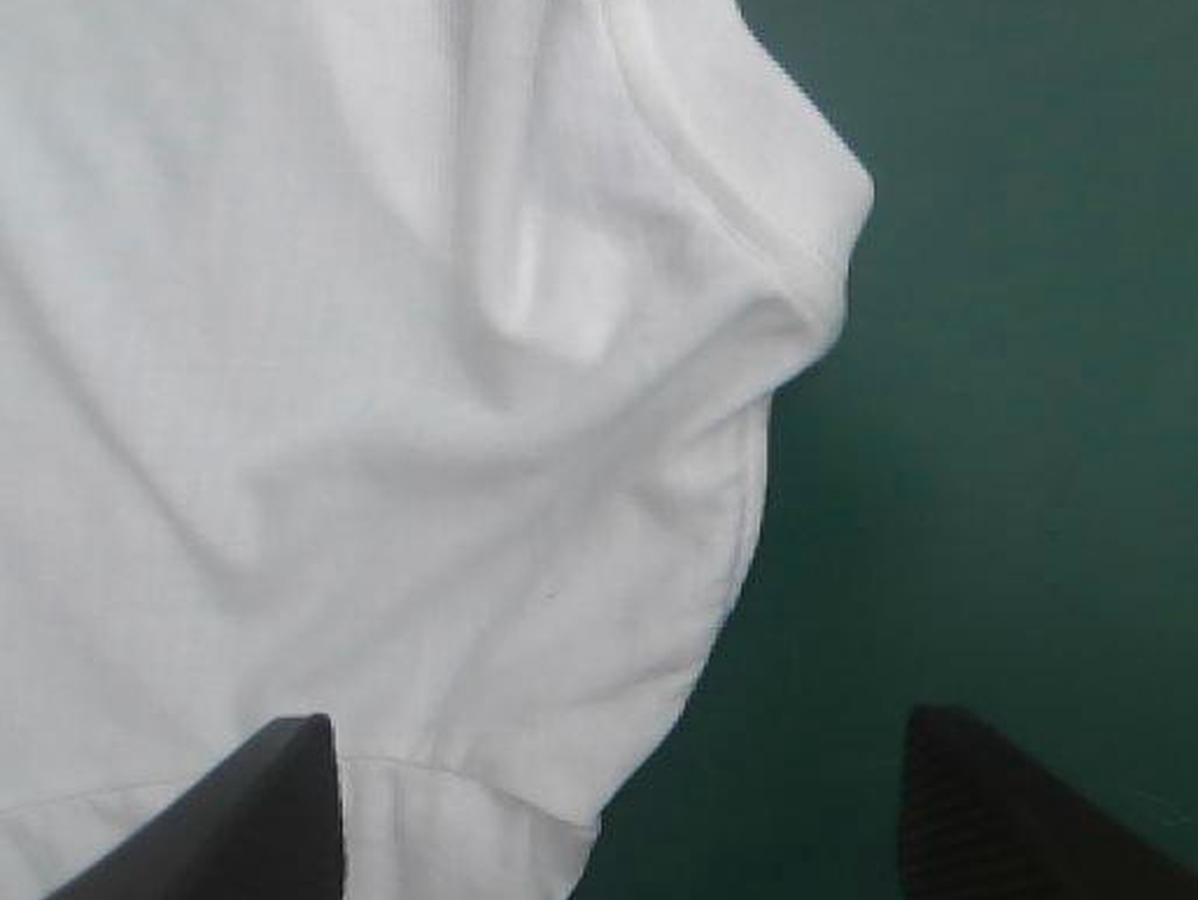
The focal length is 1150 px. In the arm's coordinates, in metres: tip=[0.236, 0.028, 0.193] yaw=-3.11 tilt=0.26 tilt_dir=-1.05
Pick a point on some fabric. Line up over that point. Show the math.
Fabric: pixel (325, 341)
Spot straight below the gripper: (673, 572)
Gap right in the image ≈ -0.075 m
Gap up in the image ≈ 0.047 m
Image right, in the arm's axes = (cos(yaw), sin(yaw)) = (cos(-3.11), sin(-3.11)) = (-1.000, -0.032)
Image up, in the arm's axes = (-sin(yaw), cos(yaw)) = (0.032, -1.000)
Move = gap right × image right + gap up × image up = -0.075 × (-1.000, -0.032) + 0.047 × (0.032, -1.000) = (0.077, -0.045) m
Goal = tip + move = (0.236, 0.028) + (0.077, -0.045) = (0.313, -0.017) m
Distance to move = √(0.077² + (-0.045)²) = 0.089 m
Lined up before the move (within 0.02 m)? 0.089 ≥ 0.02, so no
